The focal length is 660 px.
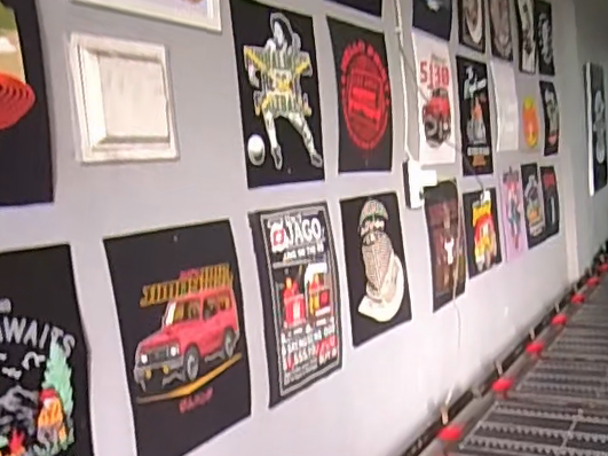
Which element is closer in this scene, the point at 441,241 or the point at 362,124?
the point at 362,124

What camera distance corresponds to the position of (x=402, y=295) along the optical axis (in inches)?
81.92

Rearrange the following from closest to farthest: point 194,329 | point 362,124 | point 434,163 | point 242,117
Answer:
point 194,329, point 242,117, point 362,124, point 434,163

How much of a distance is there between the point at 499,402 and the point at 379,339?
0.584 m

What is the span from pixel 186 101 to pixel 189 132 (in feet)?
0.188

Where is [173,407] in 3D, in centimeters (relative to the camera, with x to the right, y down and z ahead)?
(-23.0, 31.7, 119.2)

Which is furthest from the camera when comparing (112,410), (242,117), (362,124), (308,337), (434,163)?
(434,163)

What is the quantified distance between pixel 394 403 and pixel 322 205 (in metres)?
0.740

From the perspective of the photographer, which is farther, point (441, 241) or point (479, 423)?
point (441, 241)

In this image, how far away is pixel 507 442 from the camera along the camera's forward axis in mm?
1932

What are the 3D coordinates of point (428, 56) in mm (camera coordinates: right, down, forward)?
(449, -616, 2370)

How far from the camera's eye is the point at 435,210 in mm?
2355

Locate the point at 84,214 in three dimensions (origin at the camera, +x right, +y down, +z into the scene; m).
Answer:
(-0.341, -0.021, 1.056)

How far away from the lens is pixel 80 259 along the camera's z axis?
1045 millimetres

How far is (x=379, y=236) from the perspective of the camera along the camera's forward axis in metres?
1.953

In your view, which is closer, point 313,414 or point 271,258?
point 271,258

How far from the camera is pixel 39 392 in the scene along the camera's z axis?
37.86 inches

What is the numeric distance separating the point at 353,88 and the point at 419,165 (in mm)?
510

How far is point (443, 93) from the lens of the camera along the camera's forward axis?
2.489 metres

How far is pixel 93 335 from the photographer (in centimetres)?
106.0

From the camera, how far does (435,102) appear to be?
2.399m

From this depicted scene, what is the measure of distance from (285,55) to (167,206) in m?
0.535

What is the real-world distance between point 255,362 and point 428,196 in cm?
107.6
